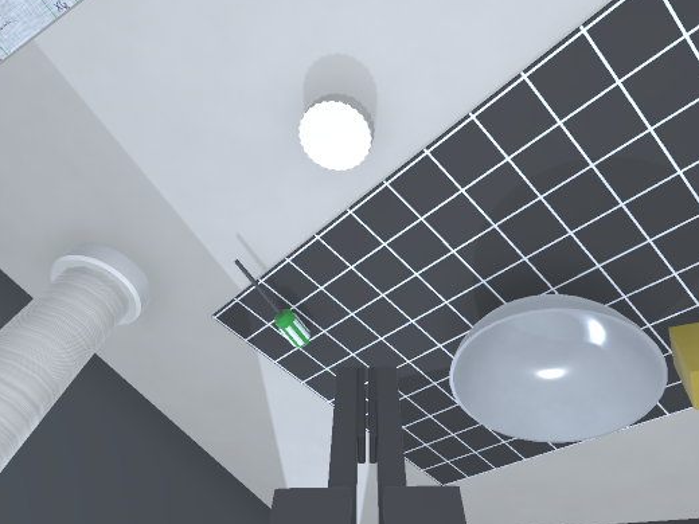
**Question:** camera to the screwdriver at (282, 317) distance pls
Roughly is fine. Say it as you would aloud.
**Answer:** seventeen inches

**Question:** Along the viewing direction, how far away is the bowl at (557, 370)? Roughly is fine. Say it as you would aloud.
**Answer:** seventeen inches

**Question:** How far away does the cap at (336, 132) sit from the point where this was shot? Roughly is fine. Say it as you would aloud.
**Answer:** thirteen inches

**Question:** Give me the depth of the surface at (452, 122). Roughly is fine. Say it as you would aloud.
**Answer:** twelve inches

